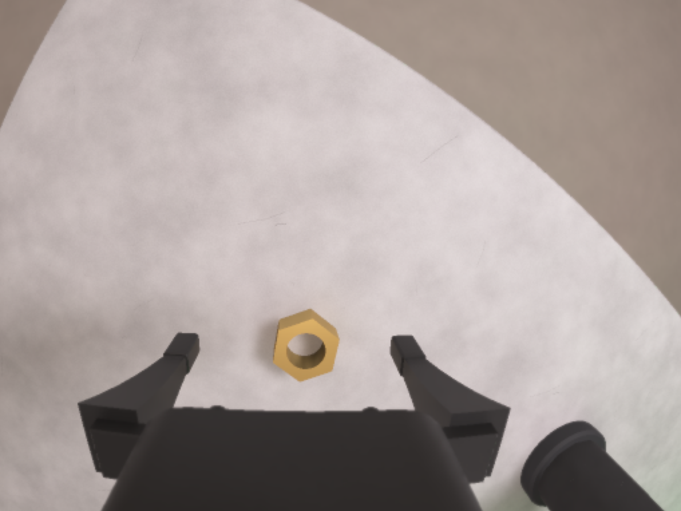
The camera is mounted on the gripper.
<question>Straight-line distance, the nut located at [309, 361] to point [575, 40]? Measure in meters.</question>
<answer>about 1.192 meters</answer>
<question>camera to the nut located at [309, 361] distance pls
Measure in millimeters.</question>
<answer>about 271 millimeters</answer>
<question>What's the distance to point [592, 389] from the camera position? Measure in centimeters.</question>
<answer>about 32.4 centimeters</answer>
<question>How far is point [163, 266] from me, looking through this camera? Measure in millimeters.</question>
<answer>about 257 millimeters</answer>
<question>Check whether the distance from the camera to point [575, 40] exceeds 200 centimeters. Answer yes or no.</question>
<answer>no</answer>
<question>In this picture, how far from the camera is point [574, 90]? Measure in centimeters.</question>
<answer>about 99.3 centimeters</answer>
